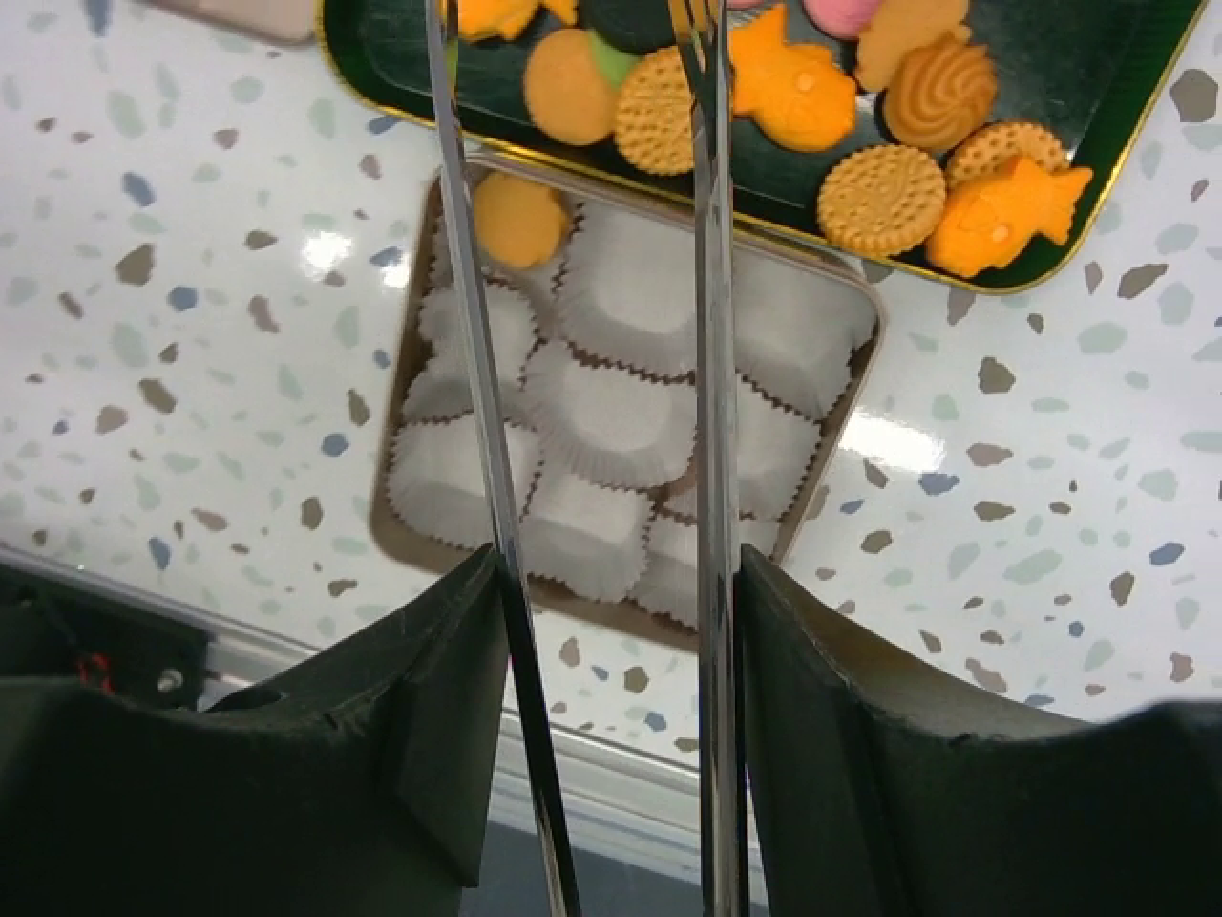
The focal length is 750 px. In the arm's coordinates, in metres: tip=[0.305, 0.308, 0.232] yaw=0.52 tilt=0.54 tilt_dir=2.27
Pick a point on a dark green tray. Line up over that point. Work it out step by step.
Dark green tray: at (1083, 65)
Going straight down, the gripper lands at: (671, 363)
Gap right in the picture ≈ 0.157 m
Gap up in the picture ≈ 0.117 m
Picture right, in the arm's axes = (cos(yaw), sin(yaw)) = (cos(0.52), sin(0.52)) = (0.868, 0.497)
Picture up, in the arm's axes = (-sin(yaw), cos(yaw)) = (-0.497, 0.868)
Move = gap right * picture right + gap up * picture up = 0.157 * (0.868, 0.497) + 0.117 * (-0.497, 0.868) = (0.078, 0.180) m
Goal = tip + move = (0.305, 0.308) + (0.078, 0.180) = (0.383, 0.488) m
Length of the move = sqrt(0.078^2 + 0.180^2) = 0.196 m
Lined up to begin with (within 0.02 m)? 0.196 >= 0.02, so no
